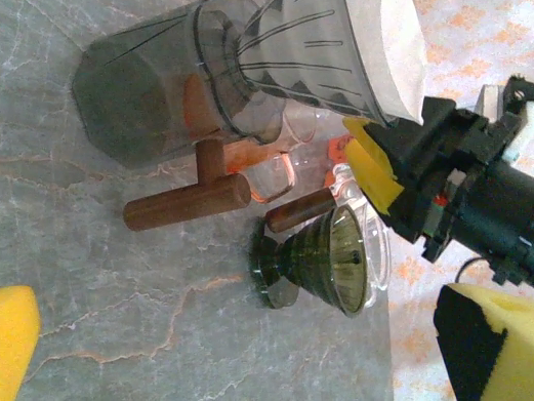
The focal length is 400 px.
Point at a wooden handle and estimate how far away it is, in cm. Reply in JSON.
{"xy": [318, 203], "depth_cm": 35.4}
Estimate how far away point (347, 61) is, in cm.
15.6
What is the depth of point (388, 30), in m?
0.15
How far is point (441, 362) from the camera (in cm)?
73.8
